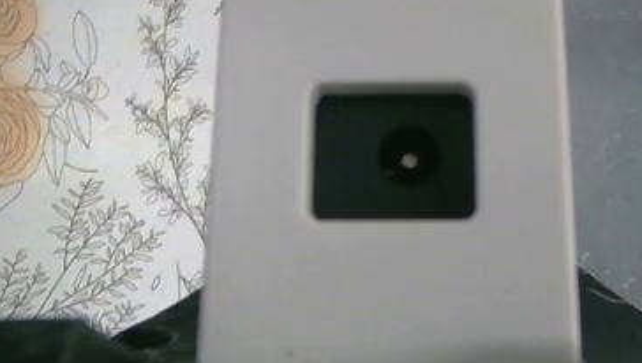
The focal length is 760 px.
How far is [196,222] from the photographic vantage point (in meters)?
0.319

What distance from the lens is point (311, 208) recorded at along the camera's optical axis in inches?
1.85

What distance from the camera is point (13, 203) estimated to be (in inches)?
11.00

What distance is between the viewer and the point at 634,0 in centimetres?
50.3

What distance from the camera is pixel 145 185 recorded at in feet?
1.005

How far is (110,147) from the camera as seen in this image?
0.298 metres

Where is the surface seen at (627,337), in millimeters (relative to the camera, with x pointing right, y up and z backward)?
(31, -16, -74)

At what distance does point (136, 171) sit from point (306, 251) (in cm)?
26.6

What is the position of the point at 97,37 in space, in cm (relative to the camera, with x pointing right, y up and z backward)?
(-8.3, 5.5, -29.5)

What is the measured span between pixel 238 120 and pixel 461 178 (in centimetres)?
1.4

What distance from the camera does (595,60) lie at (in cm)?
47.6

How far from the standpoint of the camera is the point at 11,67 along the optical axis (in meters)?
0.278

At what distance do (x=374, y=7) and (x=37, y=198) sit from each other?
25.7 cm

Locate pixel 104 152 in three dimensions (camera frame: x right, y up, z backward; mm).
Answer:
(-80, 12, -297)

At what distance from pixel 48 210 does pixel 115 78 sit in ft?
0.178

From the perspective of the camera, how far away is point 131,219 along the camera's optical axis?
0.303 meters

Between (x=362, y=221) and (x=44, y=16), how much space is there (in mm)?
266
